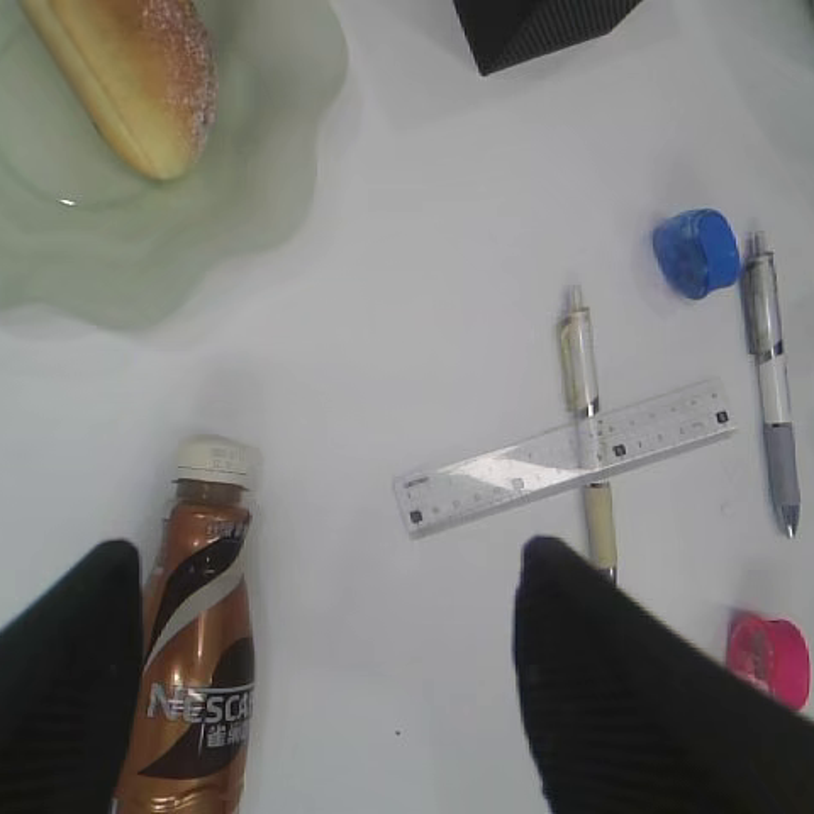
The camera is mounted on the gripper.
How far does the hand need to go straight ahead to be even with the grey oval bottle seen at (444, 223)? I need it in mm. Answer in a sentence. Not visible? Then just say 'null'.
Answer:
null
